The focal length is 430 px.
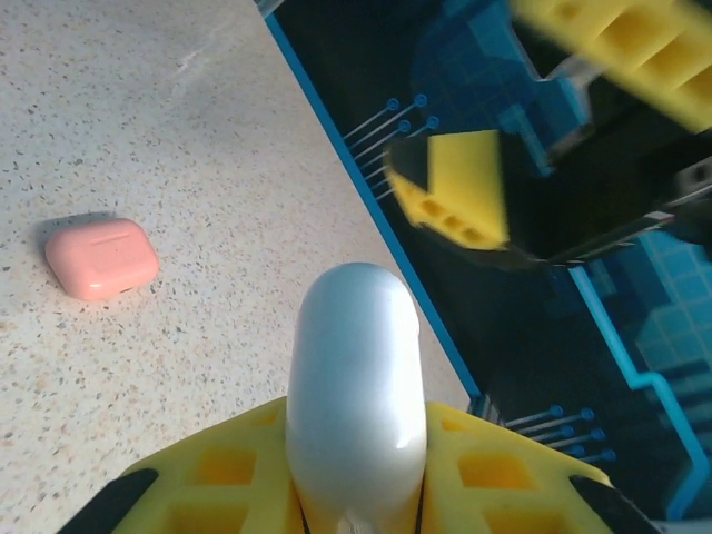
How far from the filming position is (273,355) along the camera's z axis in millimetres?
353

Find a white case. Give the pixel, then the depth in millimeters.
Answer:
(356, 384), 58 millimeters

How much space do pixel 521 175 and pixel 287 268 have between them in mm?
263

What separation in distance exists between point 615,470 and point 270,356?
611 mm

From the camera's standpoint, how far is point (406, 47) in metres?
0.623

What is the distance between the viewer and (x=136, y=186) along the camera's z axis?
1.026 feet

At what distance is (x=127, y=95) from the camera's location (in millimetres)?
344

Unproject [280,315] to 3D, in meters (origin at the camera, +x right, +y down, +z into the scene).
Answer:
(-0.066, 0.043, 0.381)

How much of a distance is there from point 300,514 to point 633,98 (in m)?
0.178

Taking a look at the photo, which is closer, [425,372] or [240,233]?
[240,233]

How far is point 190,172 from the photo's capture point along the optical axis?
365mm

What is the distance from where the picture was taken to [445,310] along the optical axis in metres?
0.699

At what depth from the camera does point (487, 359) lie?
69.2cm

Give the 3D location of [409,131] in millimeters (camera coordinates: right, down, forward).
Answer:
(81, -202, 651)

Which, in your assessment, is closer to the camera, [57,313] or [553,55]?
[553,55]

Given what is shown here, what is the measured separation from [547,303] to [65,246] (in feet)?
1.970

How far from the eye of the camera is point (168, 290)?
298 millimetres

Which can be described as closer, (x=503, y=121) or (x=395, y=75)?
(x=503, y=121)
